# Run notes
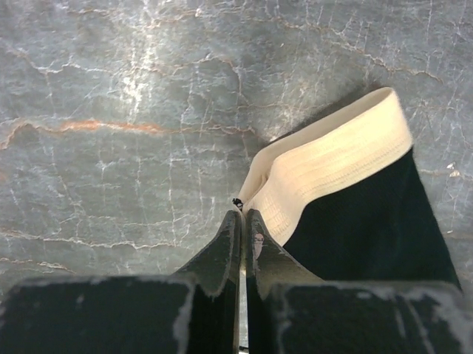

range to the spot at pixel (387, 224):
20.8 cm
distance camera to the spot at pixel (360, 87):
17.0 cm
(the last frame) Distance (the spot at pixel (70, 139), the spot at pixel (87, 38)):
5.6 cm
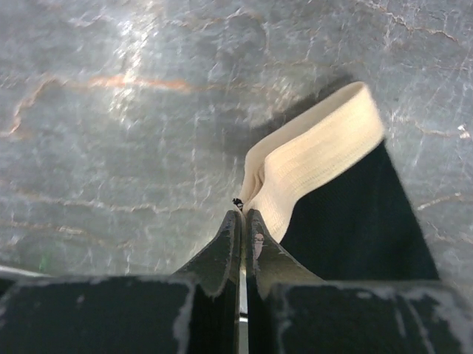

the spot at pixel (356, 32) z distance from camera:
17.2 cm
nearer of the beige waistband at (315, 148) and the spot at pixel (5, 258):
the beige waistband at (315, 148)
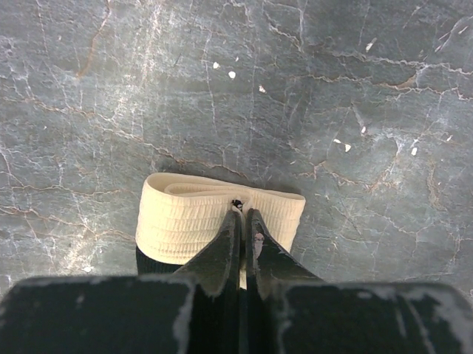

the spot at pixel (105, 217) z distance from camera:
16.3 cm
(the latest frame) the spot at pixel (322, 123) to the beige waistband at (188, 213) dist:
7.1 cm
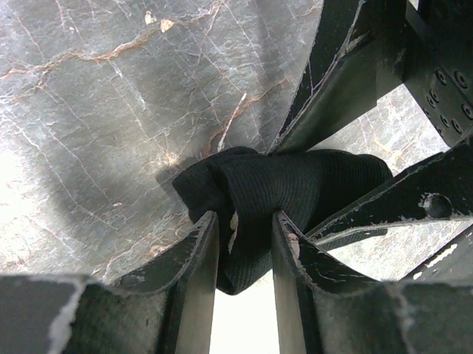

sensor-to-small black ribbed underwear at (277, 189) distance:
13.7 cm
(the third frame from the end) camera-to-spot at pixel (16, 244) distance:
22.5 cm
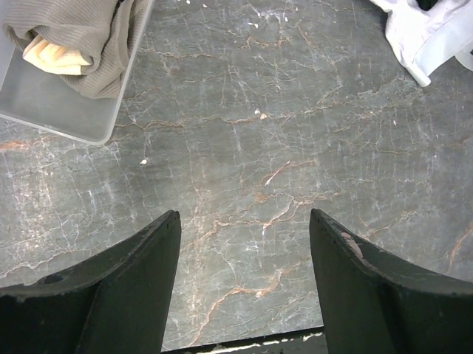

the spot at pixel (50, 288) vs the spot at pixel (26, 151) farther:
the spot at pixel (26, 151)
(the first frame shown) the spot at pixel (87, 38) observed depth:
15.4 cm
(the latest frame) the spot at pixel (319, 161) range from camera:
31.3 cm
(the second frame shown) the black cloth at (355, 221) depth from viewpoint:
22.4 cm
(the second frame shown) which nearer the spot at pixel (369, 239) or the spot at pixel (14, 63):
the spot at pixel (14, 63)
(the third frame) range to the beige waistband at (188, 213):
14.2 cm
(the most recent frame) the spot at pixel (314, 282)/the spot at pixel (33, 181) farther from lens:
the spot at pixel (314, 282)
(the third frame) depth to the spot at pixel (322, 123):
13.9 cm
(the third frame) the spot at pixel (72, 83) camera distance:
13.3 cm
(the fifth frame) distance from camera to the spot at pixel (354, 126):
32.6 cm
